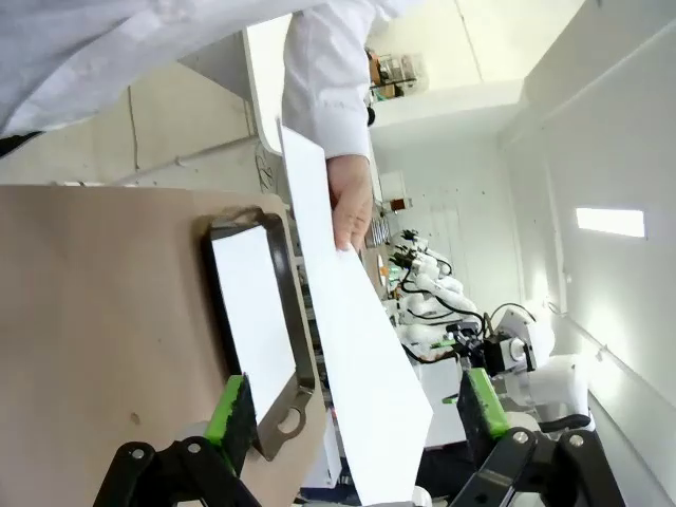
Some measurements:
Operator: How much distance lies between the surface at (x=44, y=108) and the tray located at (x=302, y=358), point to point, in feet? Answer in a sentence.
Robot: Measured point to point, the surface at (x=44, y=108) and the tray located at (x=302, y=358) are 2.1 feet apart.
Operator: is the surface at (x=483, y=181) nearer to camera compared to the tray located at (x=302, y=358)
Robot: no
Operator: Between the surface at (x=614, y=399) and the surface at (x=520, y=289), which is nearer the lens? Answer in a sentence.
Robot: Between the surface at (x=520, y=289) and the surface at (x=614, y=399), the one closer to the camera is the surface at (x=614, y=399).
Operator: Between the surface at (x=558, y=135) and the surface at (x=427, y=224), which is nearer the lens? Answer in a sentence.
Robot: The nearer to the camera, of the surface at (x=427, y=224) and the surface at (x=558, y=135), is the surface at (x=558, y=135).
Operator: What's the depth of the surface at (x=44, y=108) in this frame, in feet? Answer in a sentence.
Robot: From the lens, the surface at (x=44, y=108) is about 1.0 feet away.
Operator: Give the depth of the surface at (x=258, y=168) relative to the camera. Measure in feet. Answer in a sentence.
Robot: In this image, the depth of the surface at (x=258, y=168) is roughly 9.4 feet.
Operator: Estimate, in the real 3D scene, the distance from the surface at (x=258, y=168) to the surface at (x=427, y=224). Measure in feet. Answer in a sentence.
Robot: The real-world distance between the surface at (x=258, y=168) and the surface at (x=427, y=224) is approximately 9.4 feet.
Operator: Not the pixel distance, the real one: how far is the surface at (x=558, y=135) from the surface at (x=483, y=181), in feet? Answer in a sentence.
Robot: In the real scene, the surface at (x=558, y=135) and the surface at (x=483, y=181) are separated by 6.3 feet, point to point.
